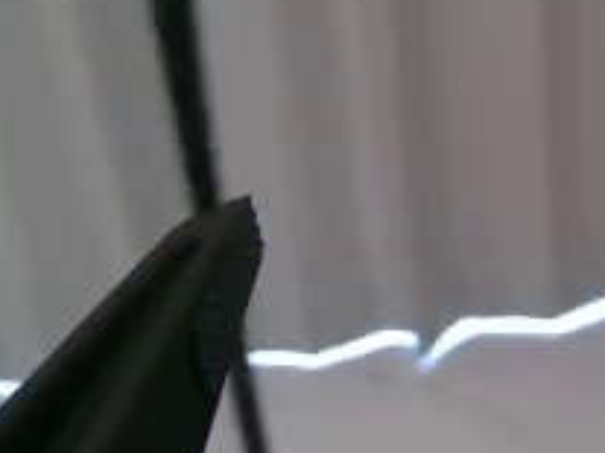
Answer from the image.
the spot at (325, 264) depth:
1.61 meters
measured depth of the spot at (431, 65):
1.48 meters
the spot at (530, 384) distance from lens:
1.48 meters
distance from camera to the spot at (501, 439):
1.37 meters
